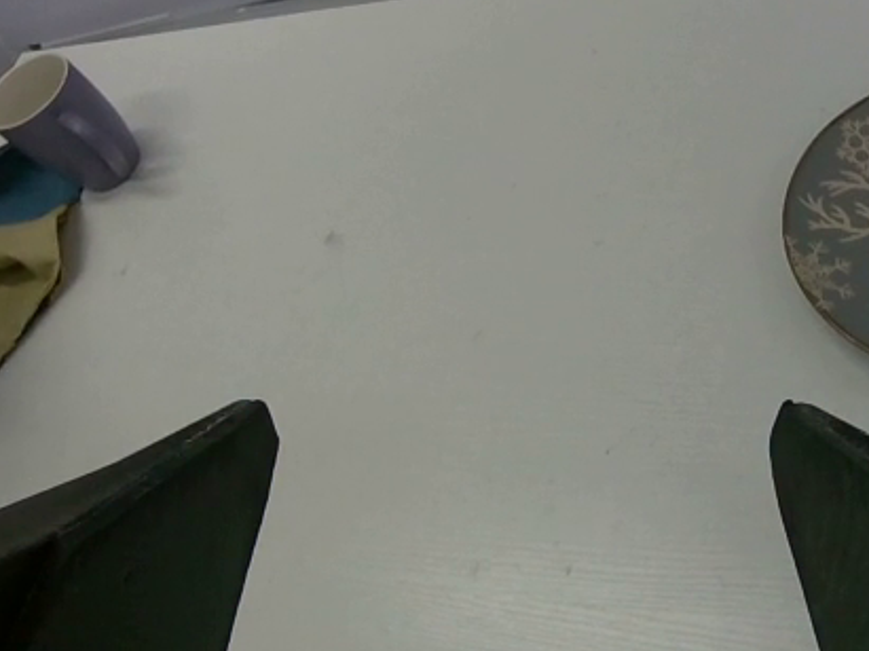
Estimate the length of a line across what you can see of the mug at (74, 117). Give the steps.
Physical size: about 7.4 cm
Edges: (34, 157), (100, 92)
Size in the image = sqrt((100 - 34)^2 + (157 - 92)^2) = 93 px
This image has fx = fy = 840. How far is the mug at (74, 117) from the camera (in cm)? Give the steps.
Depth = focal length * physical size / size in the image = 840 * 7.4 / 93 = 66.8 cm
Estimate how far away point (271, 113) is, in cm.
71.1
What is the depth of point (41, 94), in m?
0.682
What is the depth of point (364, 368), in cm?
54.2
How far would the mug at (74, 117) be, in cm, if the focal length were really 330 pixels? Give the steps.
Depth = focal length * physical size / size in the image = 330 * 7.4 / 93 = 26.3 cm
